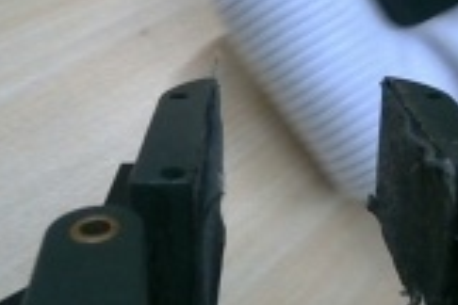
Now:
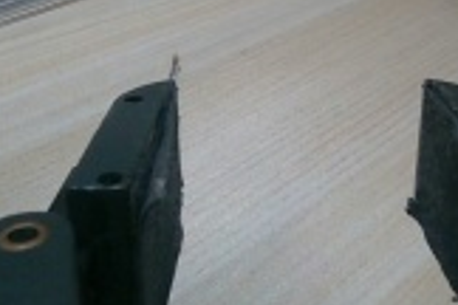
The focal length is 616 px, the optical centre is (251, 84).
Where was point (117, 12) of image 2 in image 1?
out of view
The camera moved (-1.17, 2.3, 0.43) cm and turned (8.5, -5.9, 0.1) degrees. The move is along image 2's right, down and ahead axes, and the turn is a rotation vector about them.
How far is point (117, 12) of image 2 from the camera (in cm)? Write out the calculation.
Same point in image 1: out of view, so can't triangulate
Estimated depth ~ 19.1 cm
